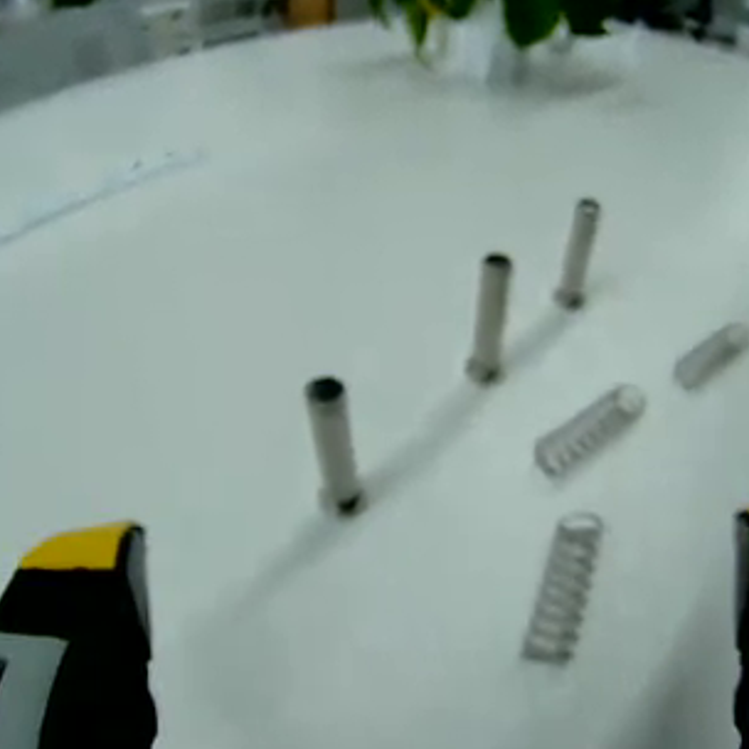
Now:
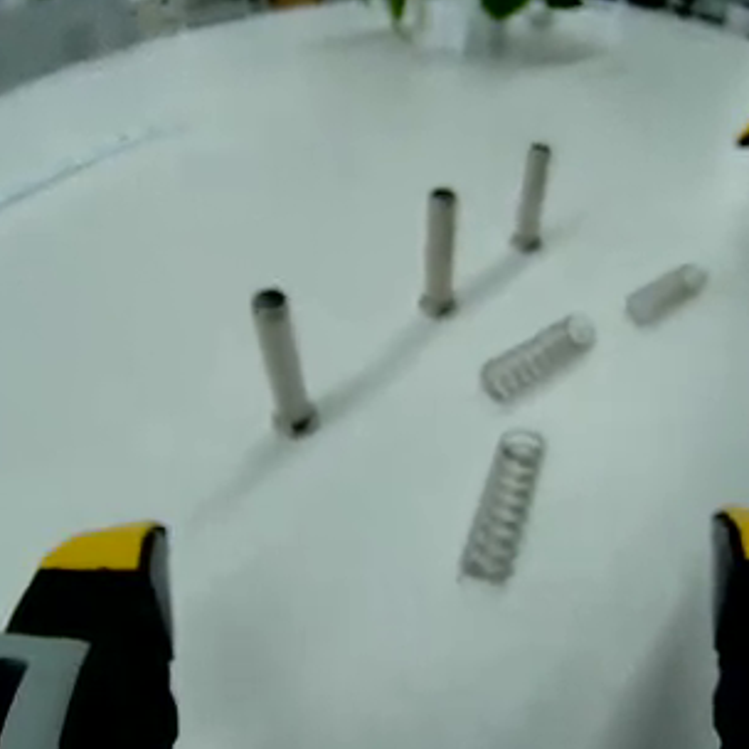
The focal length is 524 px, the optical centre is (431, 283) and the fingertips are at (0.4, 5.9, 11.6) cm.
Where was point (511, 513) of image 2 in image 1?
[571, 597]
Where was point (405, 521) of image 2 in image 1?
[463, 606]
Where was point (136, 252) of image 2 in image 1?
[158, 298]
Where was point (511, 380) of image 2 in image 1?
[564, 454]
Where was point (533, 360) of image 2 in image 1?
[586, 433]
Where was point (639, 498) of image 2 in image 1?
[693, 575]
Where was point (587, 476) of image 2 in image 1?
[642, 554]
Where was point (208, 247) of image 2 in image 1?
[235, 296]
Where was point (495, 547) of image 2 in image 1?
[556, 632]
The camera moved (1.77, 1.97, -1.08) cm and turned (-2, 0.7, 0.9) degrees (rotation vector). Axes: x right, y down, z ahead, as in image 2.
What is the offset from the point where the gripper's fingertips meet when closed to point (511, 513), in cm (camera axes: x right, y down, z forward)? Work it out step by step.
In image 1: (571, 597)
Lens distortion: too large to triangulate
Depth by eye ≈ 15.7 cm
Right of the camera ≈ 2.6 cm
Down from the camera ≈ 7.5 cm
Offset = (right, down, depth) - fingertips = (2.6, 7.5, 15.7) - (0.4, 5.9, 11.6) = (2.2, 1.6, 4.1) cm
Between the fingers? no
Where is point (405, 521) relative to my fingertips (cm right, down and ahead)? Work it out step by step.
In image 1: (463, 606)
Lens distortion: too large to triangulate
Depth by eye ≈ 15.5 cm
Right of the camera ≈ -0.9 cm
Down from the camera ≈ 7.6 cm
Offset = (right, down, depth) - fingertips = (-0.9, 7.6, 15.5) - (0.4, 5.9, 11.6) = (-1.3, 1.7, 3.9) cm
Between the fingers? no
